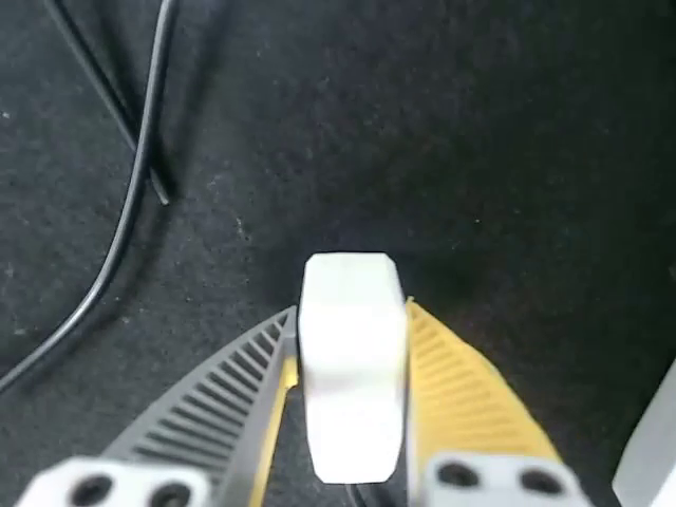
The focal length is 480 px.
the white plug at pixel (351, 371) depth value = 4.1 in
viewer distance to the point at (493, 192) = 4.5 in
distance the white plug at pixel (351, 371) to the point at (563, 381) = 2.4 in
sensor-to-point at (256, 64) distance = 4.3 in
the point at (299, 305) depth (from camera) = 4.9 in
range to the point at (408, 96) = 4.3 in
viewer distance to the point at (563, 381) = 5.0 in
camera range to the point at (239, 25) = 4.2 in
